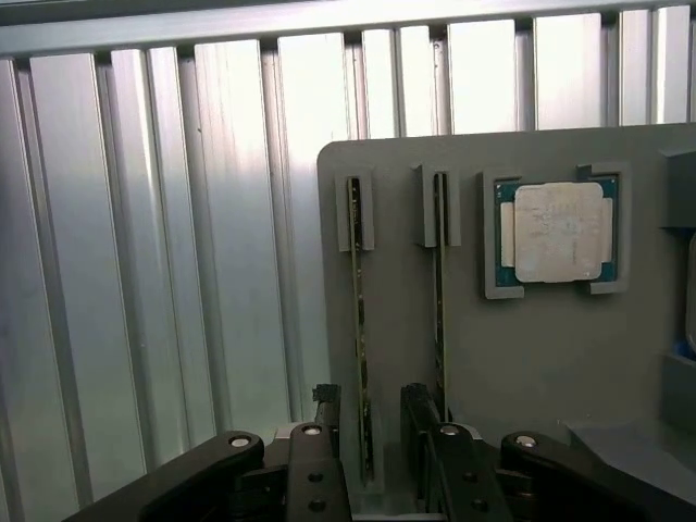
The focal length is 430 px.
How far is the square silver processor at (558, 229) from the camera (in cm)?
19.1
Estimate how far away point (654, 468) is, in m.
0.18
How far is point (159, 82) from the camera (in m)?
0.21
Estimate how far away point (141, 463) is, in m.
0.23
